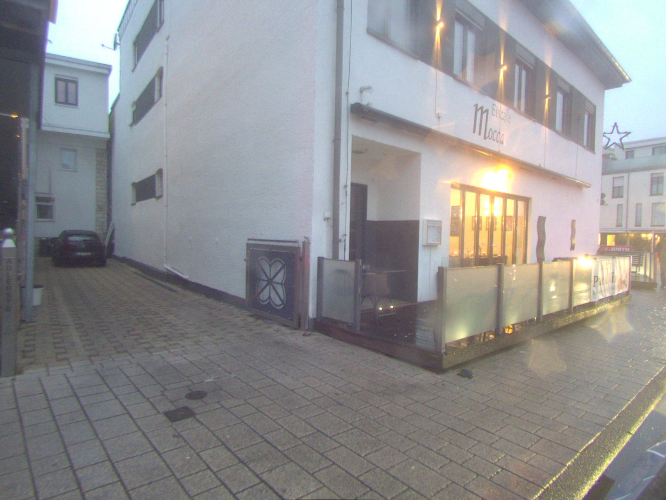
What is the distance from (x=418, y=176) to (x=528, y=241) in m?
5.42

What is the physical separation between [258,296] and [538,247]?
857 cm

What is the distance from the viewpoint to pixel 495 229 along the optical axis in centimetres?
1081

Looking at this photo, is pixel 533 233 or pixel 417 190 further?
pixel 533 233

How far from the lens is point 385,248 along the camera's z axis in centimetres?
853

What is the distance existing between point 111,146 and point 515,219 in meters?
20.9

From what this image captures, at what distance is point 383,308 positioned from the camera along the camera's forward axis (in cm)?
689

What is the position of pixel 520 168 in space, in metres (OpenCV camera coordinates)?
(4.89, -2.05, 10.82)

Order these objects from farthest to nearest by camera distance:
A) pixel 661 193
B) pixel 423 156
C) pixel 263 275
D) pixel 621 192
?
pixel 621 192 → pixel 661 193 → pixel 423 156 → pixel 263 275

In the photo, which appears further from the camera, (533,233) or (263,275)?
(533,233)

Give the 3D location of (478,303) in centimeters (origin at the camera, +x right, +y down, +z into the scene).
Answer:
(178, 64, 509)

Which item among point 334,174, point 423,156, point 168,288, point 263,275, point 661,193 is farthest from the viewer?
point 661,193

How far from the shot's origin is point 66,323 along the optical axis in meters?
6.21

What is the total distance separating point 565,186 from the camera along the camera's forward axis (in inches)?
521

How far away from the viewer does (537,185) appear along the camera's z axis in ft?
38.0

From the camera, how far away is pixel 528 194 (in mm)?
11503

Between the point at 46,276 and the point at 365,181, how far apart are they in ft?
34.3

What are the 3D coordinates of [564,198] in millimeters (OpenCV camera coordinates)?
(7353, -1592, 13200)

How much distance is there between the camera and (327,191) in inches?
245

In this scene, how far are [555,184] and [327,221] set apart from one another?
937 cm

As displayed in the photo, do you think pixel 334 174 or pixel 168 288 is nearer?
pixel 334 174

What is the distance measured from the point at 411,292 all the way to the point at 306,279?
2775 mm

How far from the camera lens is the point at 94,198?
22.1 meters
